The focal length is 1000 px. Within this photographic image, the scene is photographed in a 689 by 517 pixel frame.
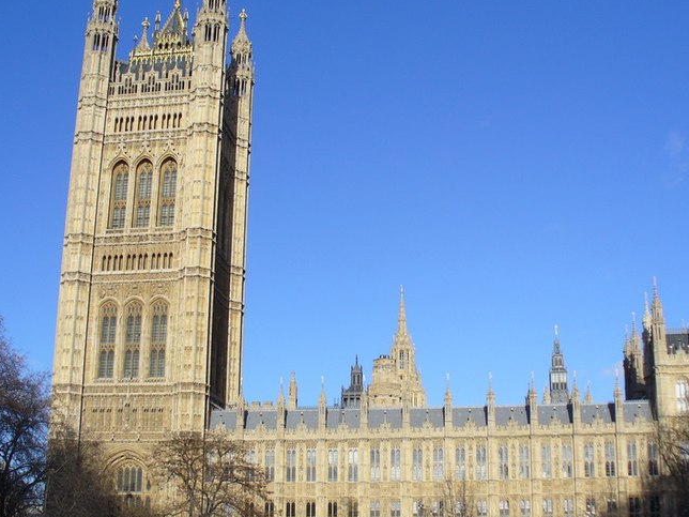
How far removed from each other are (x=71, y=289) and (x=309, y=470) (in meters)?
24.0

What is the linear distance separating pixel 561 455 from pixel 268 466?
71.1 feet

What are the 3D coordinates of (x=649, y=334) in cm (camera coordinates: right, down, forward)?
(2297, 571, 7485)

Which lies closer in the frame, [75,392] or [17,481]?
[17,481]

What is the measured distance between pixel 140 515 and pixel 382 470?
693 inches

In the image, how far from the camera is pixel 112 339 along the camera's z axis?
80.2 m

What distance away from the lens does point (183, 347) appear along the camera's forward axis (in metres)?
77.6

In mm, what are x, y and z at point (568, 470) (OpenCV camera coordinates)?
(15903, 15033, 70587)

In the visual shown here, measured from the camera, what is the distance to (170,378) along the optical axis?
77.7 meters

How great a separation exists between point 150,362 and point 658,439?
3850cm

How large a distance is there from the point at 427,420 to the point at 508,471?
720 cm

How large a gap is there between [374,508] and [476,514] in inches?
298

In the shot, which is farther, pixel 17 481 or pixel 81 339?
pixel 81 339

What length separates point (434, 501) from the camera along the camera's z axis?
7198cm

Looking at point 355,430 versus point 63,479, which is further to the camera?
point 355,430

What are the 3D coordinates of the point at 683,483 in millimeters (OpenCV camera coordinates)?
(21561, 14307, 63128)

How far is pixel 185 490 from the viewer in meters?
65.6

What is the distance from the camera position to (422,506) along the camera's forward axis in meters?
71.2

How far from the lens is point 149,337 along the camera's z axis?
79276mm

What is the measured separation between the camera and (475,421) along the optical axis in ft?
244

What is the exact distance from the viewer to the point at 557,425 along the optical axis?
71607 millimetres
